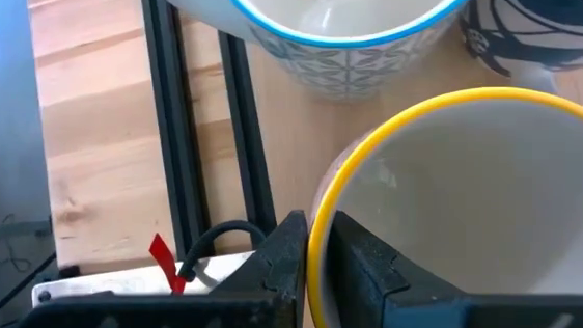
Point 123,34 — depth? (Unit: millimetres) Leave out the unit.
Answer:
272
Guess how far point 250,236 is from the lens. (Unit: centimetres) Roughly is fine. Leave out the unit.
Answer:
23
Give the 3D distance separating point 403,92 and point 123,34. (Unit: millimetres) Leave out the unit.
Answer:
225
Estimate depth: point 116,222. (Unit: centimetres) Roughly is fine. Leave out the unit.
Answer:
26
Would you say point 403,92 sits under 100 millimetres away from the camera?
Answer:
No.
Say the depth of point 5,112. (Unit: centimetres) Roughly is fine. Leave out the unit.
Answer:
133
